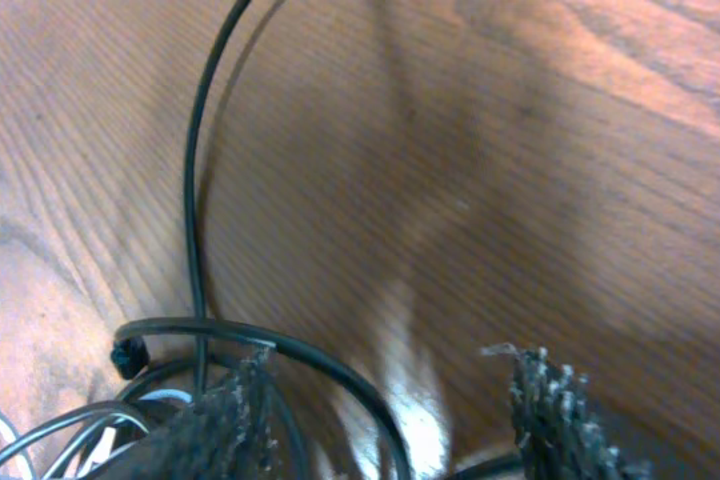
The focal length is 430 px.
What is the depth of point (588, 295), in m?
0.117
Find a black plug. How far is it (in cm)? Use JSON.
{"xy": [128, 355], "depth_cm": 16.9}
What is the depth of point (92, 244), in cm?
19.9
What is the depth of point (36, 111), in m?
0.244
